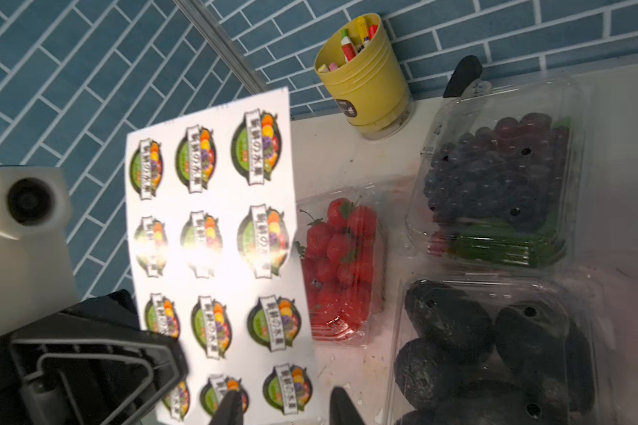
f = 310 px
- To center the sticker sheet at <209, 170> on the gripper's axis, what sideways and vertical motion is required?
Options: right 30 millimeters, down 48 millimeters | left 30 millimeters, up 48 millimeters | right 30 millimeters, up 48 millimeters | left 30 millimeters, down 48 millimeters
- left 30 millimeters, up 48 millimeters
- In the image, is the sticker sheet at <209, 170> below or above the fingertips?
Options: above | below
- above
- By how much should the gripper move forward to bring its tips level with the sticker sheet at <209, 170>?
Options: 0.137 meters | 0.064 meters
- 0.064 meters
